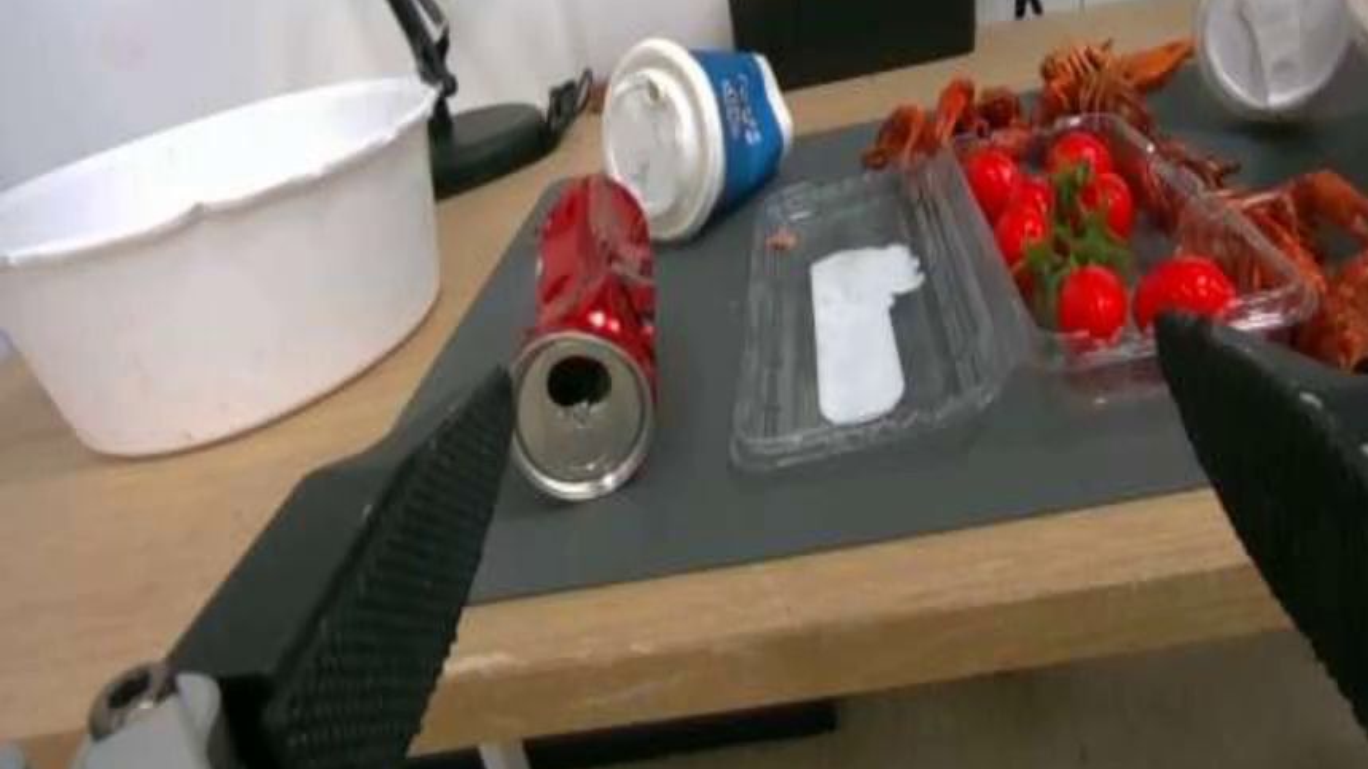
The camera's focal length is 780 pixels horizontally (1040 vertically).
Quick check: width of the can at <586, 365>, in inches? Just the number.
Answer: 1.9
